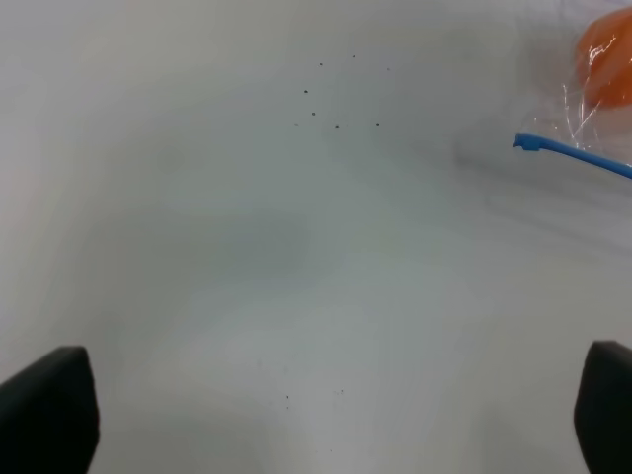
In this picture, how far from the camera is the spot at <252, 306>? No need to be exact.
39 centimetres

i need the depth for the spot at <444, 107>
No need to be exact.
49 centimetres

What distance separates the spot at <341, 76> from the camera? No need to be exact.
50 centimetres

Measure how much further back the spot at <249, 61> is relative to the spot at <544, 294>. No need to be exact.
11 centimetres

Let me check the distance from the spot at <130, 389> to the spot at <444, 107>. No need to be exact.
32 centimetres

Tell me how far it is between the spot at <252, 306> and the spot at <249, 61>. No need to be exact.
23 centimetres

